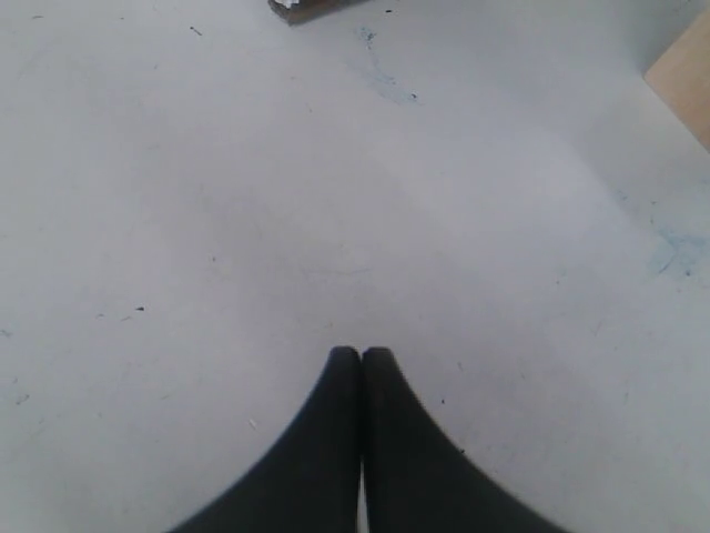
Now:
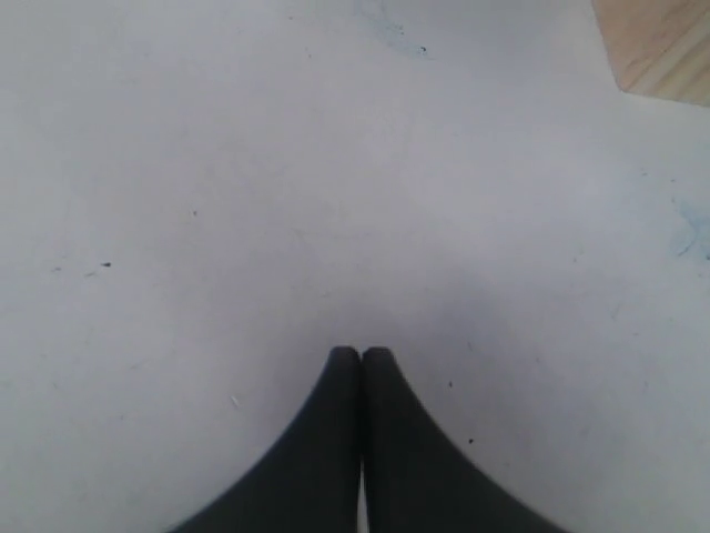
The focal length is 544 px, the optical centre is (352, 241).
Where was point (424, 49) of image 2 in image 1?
[414, 96]
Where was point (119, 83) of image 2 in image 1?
[145, 149]
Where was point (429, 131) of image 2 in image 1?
[420, 171]
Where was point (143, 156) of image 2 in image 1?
[168, 211]
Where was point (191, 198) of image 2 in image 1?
[210, 246]
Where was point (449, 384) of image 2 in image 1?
[442, 402]
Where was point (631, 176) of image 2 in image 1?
[612, 200]
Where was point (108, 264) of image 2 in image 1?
[141, 308]
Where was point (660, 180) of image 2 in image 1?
[640, 203]
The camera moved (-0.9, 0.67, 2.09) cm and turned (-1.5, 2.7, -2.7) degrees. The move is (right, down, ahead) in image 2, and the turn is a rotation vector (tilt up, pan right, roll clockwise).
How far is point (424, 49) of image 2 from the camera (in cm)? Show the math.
In image 1: (414, 96)
Lens distortion: small
With the camera's turn undone = (414, 96) rotated by (1.5, -2.7, 2.7) degrees = (396, 84)
Parallax in y = 84 - 49 = 35 px
Pixels from centre = 84 - 241 = -157 px
Depth = (focal length * move down - pixels from centre * move ahead) / parallax = (544 * 0.67 - (-157) * 2.09) / 35 = (364.48 - (-328.13)) / 35 = 692.61 / 35 = 19.8 cm
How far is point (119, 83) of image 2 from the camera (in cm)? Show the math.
In image 1: (145, 149)
Lens distortion: small
With the camera's turn undone = (145, 149) rotated by (1.5, -2.7, 2.7) degrees = (119, 122)
Parallax in y = 122 - 83 = 39 px
Pixels from centre = 122 - 241 = -119 px
Depth = (focal length * move down - pixels from centre * move ahead) / parallax = (544 * 0.67 - (-119) * 2.09) / 39 = (364.48 - (-248.71)) / 39 = 613.19 / 39 = 15.7 cm
